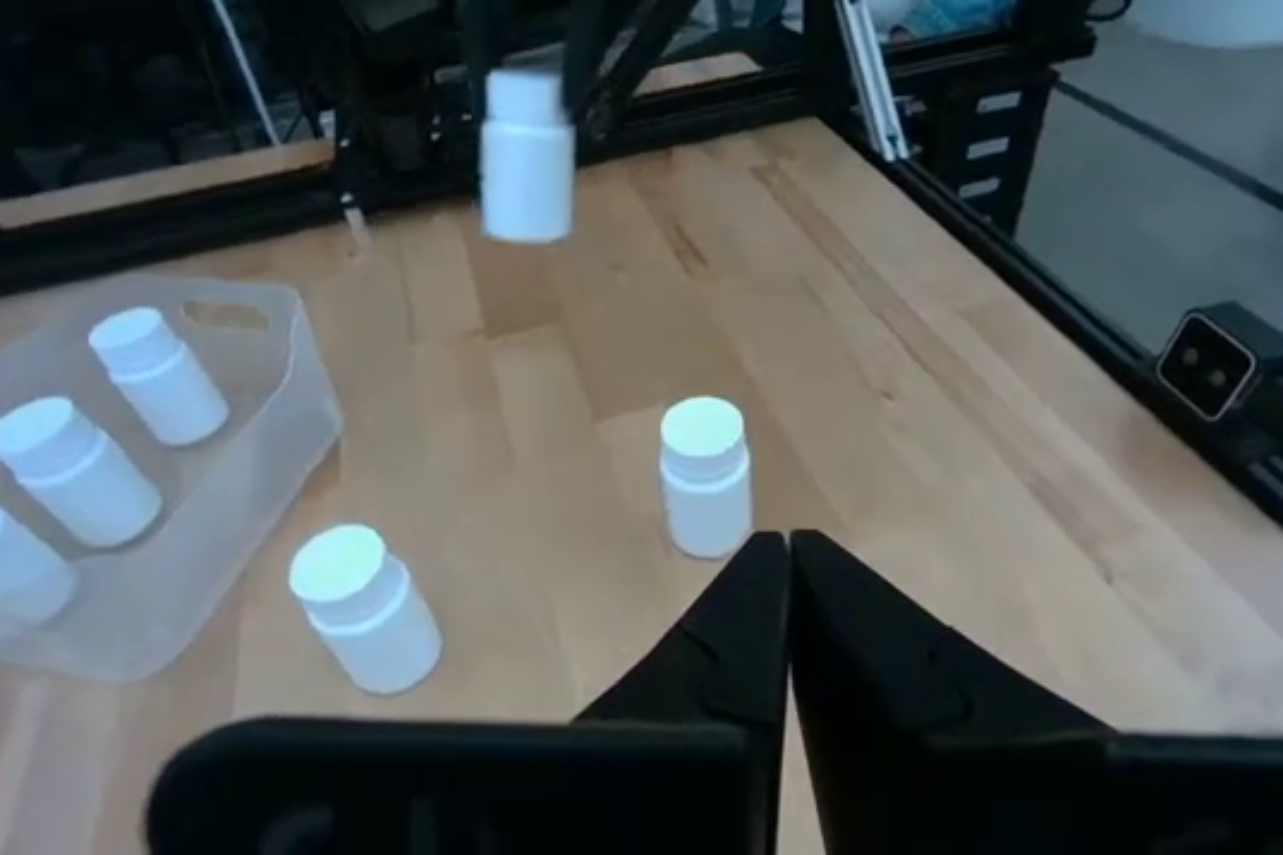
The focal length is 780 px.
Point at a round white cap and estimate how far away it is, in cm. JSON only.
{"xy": [41, 439], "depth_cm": 34.6}
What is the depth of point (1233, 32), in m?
2.88
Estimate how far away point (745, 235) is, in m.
0.56
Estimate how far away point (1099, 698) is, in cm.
30.5
